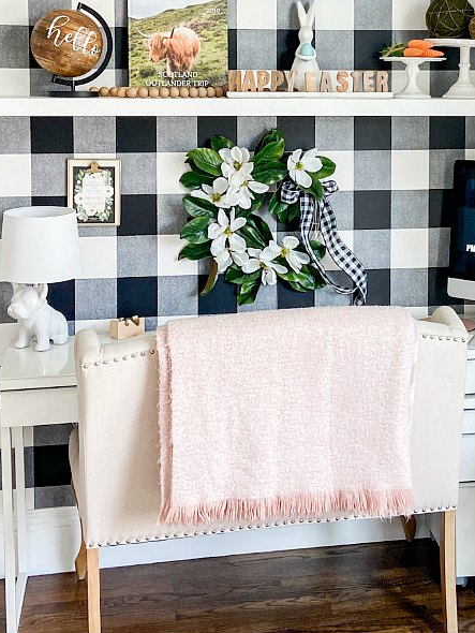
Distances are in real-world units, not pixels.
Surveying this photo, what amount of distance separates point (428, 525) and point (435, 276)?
2.32 ft

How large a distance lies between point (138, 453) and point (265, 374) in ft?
1.09

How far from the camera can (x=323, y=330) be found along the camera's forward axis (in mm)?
2264

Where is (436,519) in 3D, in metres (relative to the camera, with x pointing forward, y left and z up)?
(2.83, -0.53, -0.53)

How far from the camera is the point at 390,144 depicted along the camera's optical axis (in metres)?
3.00

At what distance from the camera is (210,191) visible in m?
2.91

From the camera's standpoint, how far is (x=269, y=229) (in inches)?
118

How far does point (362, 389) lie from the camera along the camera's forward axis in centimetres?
233

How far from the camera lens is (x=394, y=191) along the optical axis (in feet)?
9.94

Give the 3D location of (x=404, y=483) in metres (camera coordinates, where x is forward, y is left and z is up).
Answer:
(2.43, -0.38, -0.37)

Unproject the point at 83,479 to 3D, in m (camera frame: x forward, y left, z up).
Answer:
(2.41, 0.34, -0.35)

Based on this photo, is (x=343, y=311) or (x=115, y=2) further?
(x=115, y=2)

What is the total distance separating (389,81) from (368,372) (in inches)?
40.4

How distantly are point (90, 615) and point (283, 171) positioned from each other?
124 centimetres

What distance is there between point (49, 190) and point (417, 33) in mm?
1139

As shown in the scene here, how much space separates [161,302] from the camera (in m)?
3.02

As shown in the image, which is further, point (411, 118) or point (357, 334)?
point (411, 118)

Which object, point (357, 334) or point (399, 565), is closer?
point (357, 334)

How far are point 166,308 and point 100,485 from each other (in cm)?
76

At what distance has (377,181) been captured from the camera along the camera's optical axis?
3019 mm

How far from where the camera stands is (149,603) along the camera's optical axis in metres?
2.91
